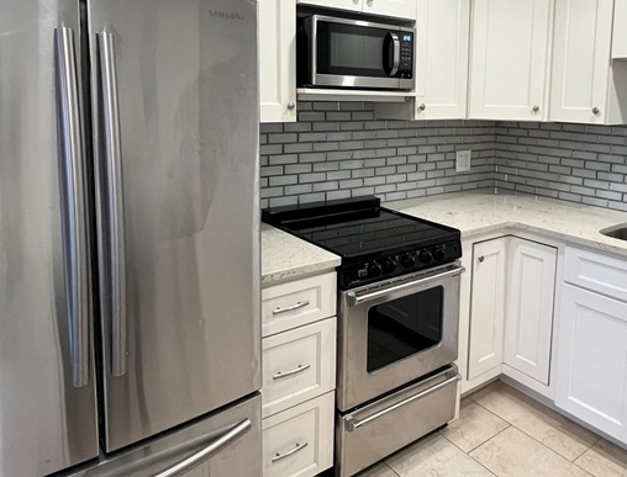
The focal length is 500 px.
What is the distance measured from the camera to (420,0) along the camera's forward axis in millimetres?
2215

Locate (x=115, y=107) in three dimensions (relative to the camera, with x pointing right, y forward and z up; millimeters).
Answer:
(-424, 1173, 303)

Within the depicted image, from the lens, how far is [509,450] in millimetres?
2334

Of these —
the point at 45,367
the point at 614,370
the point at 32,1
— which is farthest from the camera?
the point at 614,370

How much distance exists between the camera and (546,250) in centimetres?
228

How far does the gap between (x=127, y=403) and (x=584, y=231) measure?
1.89 metres

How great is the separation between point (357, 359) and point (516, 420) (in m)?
1.06

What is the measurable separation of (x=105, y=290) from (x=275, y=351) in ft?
2.44

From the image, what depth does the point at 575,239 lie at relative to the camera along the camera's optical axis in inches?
82.0

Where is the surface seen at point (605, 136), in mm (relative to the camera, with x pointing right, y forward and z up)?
(1623, 2473, 562)

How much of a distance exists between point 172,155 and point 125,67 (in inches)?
9.0

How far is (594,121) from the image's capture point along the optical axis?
223cm

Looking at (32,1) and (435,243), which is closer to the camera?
(32,1)

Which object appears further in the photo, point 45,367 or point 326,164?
point 326,164

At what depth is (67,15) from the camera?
1098 mm

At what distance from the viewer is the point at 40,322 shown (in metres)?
1.24

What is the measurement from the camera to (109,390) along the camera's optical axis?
1364mm

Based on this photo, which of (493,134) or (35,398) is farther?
(493,134)

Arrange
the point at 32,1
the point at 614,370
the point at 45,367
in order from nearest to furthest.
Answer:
the point at 32,1 → the point at 45,367 → the point at 614,370

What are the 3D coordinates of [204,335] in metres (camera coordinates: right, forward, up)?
(-0.26, 1.46, -0.23)

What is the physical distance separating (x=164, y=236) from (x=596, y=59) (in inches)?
82.5

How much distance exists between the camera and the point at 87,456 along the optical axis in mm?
1387

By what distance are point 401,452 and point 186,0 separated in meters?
2.07
